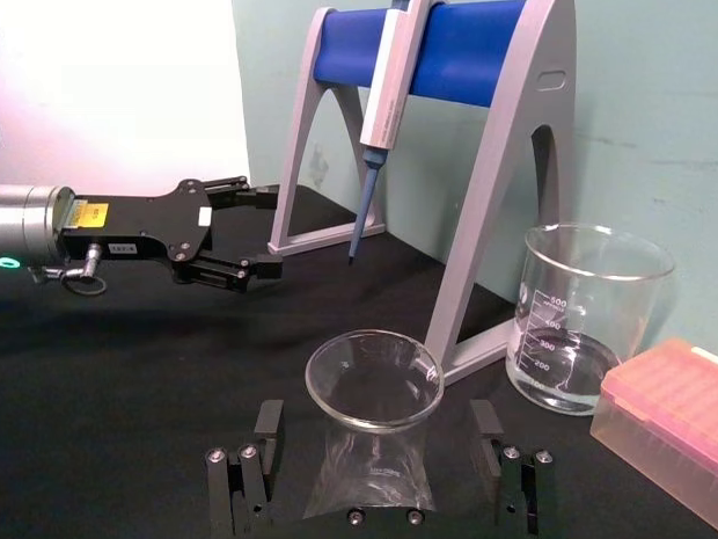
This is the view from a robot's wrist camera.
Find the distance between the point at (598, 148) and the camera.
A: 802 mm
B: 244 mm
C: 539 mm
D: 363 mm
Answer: D
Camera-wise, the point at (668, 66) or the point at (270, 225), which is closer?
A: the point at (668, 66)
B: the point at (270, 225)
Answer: A
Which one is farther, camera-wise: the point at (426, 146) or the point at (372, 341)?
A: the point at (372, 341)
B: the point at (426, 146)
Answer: B
